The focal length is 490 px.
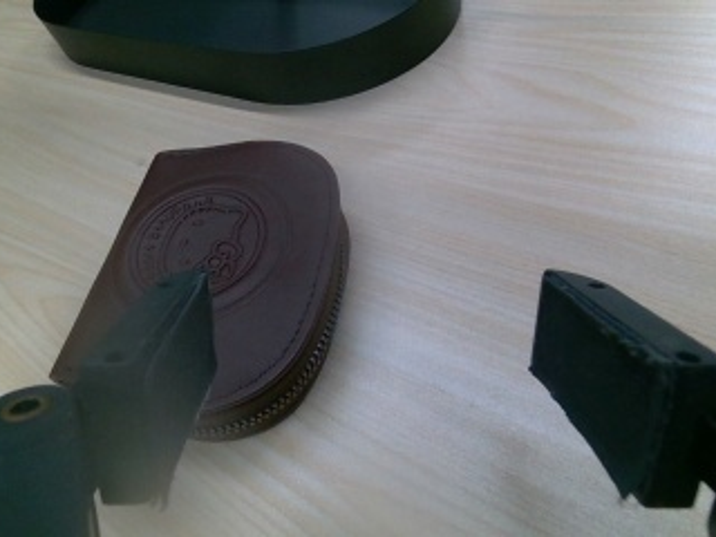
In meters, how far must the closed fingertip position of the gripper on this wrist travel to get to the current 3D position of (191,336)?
0.042

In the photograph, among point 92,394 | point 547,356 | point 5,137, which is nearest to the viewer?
point 92,394

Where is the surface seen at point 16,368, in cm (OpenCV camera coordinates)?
(-13.4, 3.9, 18.2)

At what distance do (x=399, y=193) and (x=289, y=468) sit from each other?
11.1 cm

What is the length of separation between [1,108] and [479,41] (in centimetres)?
29.6

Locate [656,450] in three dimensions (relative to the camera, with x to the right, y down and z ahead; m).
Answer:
(0.042, 0.026, 0.071)

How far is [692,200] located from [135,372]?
0.185 meters

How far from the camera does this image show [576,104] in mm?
208

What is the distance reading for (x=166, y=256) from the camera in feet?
0.538

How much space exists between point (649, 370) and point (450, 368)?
0.288 feet

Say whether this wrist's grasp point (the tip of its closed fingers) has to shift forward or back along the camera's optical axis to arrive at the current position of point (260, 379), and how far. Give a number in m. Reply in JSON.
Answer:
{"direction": "forward", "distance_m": 0.020}

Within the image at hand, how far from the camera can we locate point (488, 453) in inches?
5.47

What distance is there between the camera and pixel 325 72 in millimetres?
227

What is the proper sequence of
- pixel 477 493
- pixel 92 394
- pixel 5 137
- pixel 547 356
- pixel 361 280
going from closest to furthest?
pixel 92 394 → pixel 547 356 → pixel 477 493 → pixel 361 280 → pixel 5 137

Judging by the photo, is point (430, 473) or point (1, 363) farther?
point (1, 363)

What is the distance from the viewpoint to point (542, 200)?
184mm

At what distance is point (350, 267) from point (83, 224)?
0.439 feet

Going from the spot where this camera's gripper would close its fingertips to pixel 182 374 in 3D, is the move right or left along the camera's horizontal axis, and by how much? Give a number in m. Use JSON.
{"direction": "left", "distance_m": 0.032}

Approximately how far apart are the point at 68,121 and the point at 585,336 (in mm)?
298

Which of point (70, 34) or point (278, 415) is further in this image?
point (70, 34)

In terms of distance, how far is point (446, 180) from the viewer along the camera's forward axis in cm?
19.7

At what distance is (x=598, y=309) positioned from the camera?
0.082 meters

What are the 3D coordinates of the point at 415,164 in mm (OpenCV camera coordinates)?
(24, -43, 205)

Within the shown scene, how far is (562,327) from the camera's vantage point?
0.294 ft

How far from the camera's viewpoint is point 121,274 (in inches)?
6.47

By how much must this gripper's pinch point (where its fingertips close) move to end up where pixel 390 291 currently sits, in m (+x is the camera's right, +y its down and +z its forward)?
(0.009, 0.000, 0.061)

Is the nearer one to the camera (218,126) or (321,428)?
(321,428)
